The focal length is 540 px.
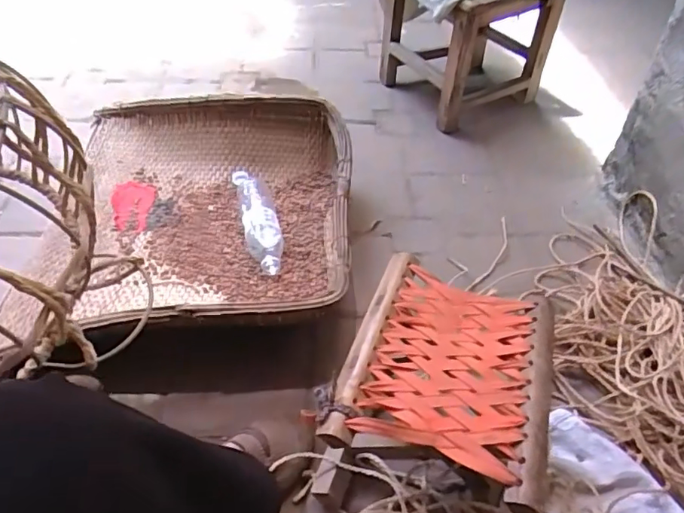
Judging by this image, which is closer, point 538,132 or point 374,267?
point 374,267

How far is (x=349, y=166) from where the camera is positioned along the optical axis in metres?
1.018

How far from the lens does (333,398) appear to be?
1.875 feet

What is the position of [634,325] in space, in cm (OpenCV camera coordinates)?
(48.0, 11.3, 88.4)

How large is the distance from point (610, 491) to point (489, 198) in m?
0.636

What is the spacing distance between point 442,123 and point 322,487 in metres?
0.944

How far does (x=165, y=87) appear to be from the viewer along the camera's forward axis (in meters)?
1.483

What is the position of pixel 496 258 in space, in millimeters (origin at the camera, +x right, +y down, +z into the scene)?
(294, 3, 1026)

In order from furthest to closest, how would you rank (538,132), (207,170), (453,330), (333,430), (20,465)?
(538,132), (207,170), (453,330), (333,430), (20,465)

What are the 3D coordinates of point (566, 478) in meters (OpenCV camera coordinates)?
(0.293, 0.290, 0.702)

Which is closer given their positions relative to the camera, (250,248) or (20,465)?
(20,465)

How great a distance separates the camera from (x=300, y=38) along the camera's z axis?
166.4 centimetres

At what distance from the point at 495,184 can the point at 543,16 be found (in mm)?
475

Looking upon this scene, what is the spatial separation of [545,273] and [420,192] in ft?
1.077

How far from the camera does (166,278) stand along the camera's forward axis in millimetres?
918

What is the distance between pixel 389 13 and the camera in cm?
135.4

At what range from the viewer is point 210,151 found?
1.158m

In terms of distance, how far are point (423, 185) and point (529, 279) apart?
335mm

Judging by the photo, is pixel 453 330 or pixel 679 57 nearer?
pixel 453 330

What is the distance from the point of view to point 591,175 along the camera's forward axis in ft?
4.030

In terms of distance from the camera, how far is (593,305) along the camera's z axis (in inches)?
35.50

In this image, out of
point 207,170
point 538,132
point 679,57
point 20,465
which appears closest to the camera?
point 20,465

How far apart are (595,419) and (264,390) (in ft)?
1.567
